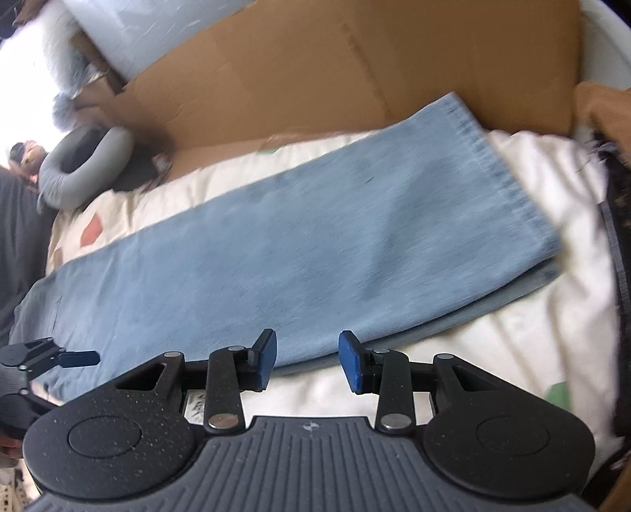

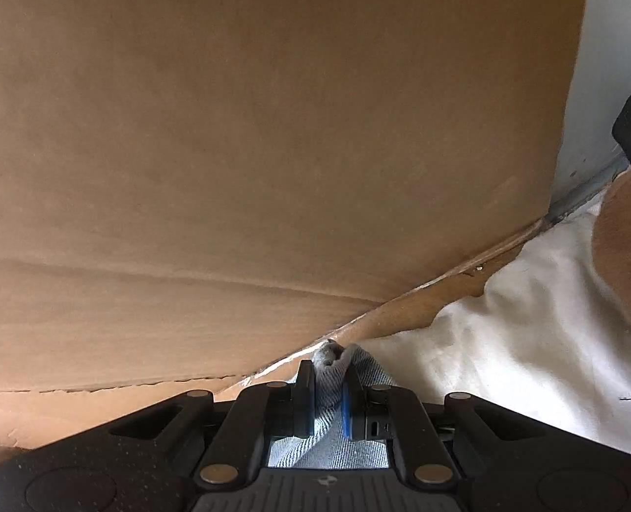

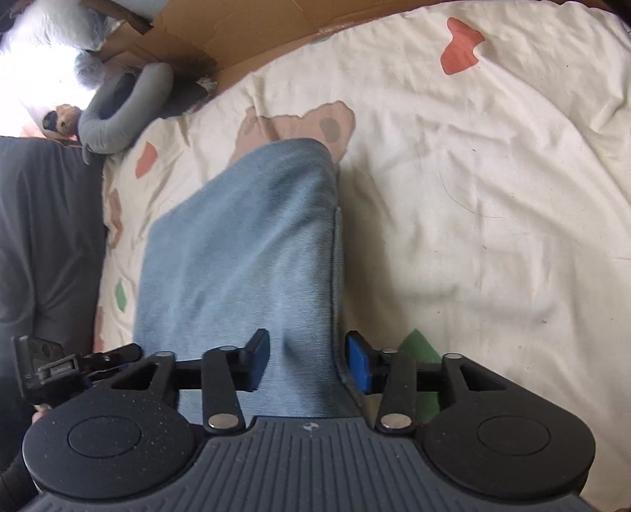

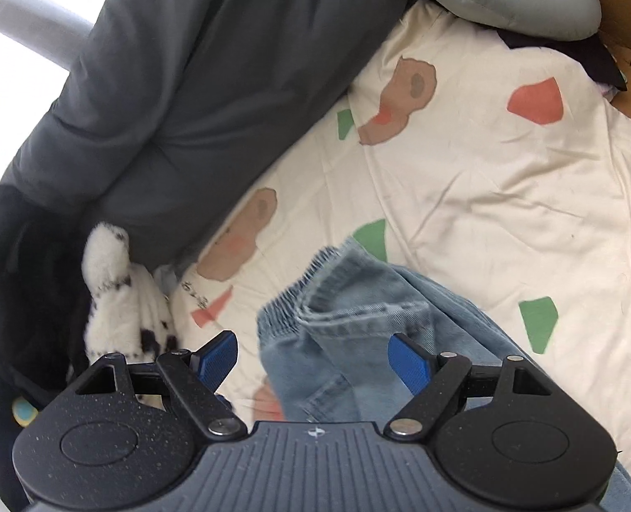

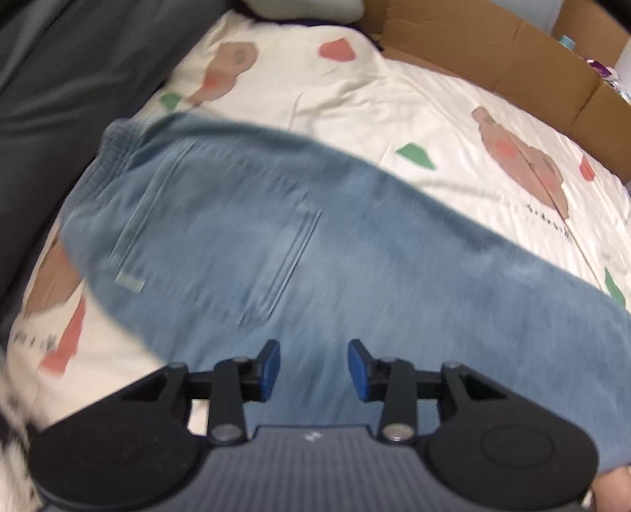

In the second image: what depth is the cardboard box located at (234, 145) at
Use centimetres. 5.3cm
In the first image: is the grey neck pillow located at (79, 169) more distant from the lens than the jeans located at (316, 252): yes
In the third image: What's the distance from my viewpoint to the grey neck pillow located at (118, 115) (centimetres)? 45.5cm
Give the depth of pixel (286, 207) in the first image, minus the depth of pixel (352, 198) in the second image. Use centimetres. 21.7cm
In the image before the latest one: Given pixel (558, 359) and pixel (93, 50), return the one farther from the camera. pixel (93, 50)
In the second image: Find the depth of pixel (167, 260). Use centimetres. 7.6cm
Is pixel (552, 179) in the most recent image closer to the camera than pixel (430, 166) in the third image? no
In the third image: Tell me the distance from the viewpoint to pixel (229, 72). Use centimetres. 49.8cm
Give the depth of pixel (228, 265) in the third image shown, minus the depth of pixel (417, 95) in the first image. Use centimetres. -6.7cm
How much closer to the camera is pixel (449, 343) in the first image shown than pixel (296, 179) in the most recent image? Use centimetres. 6.8cm
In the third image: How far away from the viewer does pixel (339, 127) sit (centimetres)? 24.7cm
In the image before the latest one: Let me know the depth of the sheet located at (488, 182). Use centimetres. 27.9cm
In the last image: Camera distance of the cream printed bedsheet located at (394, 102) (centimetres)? 34.6cm
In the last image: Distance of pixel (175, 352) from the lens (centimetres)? 19.8cm
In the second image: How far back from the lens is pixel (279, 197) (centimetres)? 7.1cm
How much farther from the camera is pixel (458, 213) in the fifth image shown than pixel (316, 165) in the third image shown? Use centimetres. 9.1cm
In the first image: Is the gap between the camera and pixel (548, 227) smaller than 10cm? no
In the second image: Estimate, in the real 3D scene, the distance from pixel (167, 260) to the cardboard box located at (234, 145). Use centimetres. 3.5cm
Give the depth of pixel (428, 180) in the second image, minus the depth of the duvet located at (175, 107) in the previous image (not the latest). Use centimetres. -28.4cm
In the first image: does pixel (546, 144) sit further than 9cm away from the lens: yes
